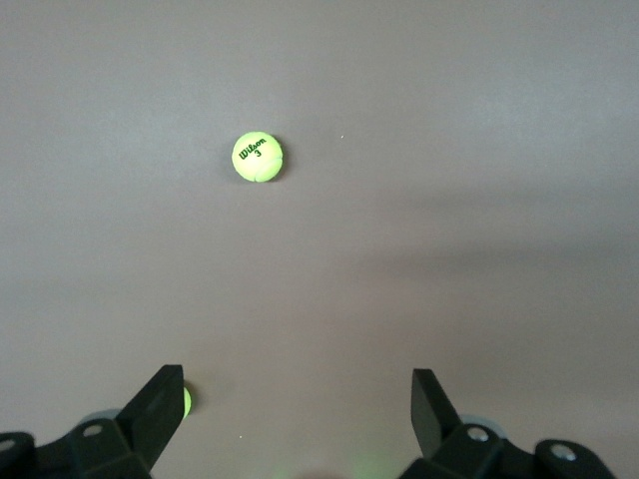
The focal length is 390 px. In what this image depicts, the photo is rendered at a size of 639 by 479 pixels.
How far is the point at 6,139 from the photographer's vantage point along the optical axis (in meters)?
0.566

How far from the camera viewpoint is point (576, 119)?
0.554m

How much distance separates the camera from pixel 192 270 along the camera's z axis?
0.607 metres

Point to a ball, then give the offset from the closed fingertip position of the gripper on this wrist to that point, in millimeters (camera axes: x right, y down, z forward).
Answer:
[259,158], offset (-75, -177, 354)

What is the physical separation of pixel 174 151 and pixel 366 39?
0.318 metres

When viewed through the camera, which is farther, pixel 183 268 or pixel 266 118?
pixel 183 268

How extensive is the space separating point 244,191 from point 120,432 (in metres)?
0.494

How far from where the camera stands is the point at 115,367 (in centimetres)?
64.5

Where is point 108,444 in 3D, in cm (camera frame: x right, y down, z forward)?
(-5.6, 5.2, 10.0)

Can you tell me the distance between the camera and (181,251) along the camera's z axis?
0.601 m

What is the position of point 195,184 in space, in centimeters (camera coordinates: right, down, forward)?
(-19.1, -8.9, 57.8)

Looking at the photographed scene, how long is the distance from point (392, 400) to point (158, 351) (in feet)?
1.315

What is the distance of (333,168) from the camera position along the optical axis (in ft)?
1.871

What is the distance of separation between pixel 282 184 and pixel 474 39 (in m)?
0.337

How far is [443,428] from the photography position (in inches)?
4.49

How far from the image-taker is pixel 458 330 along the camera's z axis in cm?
62.4

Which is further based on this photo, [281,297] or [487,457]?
[281,297]

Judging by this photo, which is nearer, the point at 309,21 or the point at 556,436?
the point at 309,21
